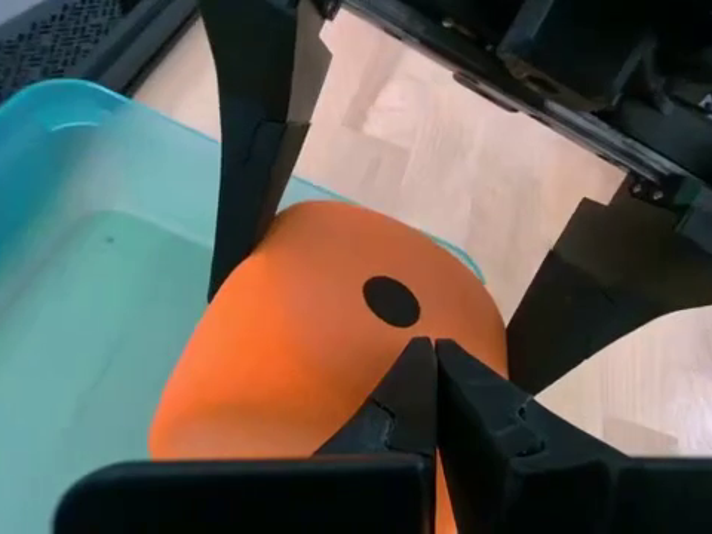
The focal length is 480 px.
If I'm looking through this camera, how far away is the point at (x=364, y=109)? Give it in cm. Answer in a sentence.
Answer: The camera sees the point at (x=364, y=109) at a depth of 26.7 cm.
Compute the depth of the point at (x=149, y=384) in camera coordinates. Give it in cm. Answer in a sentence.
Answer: In this image, the depth of the point at (x=149, y=384) is roughly 17.8 cm.
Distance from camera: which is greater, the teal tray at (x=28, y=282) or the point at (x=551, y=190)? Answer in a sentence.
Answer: Measured from the camera, the farther of the teal tray at (x=28, y=282) and the point at (x=551, y=190) is the point at (x=551, y=190).
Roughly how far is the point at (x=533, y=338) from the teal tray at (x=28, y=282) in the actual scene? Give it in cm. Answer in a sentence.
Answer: The estimated distance from the teal tray at (x=28, y=282) to the point at (x=533, y=338) is 17.7 cm.
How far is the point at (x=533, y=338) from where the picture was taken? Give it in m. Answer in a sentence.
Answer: The camera sees the point at (x=533, y=338) at a depth of 0.122 m.
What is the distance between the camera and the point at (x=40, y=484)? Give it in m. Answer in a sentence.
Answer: The range from the camera to the point at (x=40, y=484) is 0.158 m.
